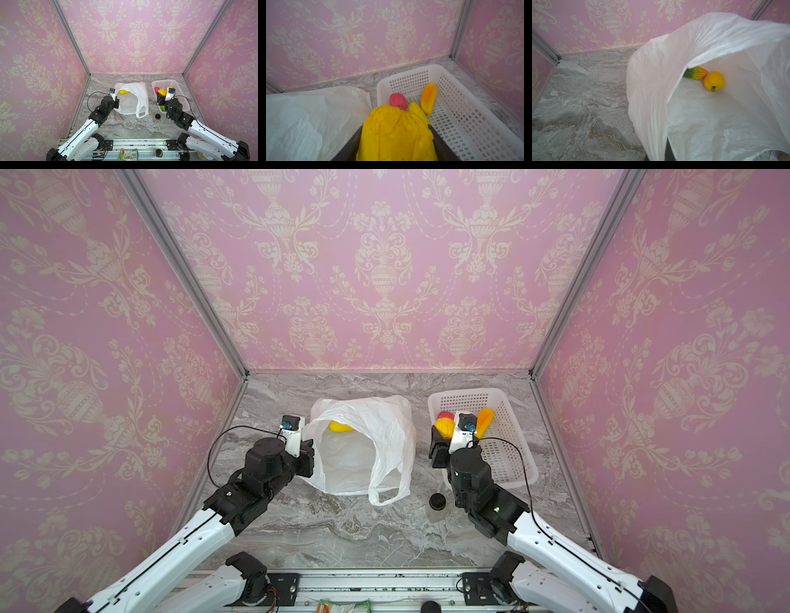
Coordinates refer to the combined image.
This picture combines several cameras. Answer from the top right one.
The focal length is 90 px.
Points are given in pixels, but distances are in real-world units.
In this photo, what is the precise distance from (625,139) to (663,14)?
1.702ft

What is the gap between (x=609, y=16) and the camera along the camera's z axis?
0.408 metres

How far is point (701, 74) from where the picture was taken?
0.362 metres

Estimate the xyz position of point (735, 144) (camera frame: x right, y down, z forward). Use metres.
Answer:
(0.215, 0.173, 0.256)

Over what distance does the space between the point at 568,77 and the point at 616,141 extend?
33.3 cm

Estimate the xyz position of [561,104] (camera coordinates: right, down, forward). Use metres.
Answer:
(-0.335, 0.083, 0.308)

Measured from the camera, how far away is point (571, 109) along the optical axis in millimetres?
300

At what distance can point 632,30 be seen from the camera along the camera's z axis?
1.560 feet

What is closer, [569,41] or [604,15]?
[604,15]

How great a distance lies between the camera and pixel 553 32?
0.400m

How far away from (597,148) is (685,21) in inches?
24.75

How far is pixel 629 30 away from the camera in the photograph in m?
0.470

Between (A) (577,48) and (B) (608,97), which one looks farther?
(A) (577,48)

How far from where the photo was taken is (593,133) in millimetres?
264

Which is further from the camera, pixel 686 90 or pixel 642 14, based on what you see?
pixel 642 14

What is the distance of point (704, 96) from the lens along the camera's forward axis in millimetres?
342

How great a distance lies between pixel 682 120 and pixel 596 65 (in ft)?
1.397

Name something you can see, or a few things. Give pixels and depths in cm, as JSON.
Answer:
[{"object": "yellow round fruit", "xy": [714, 81], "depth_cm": 31.9}]
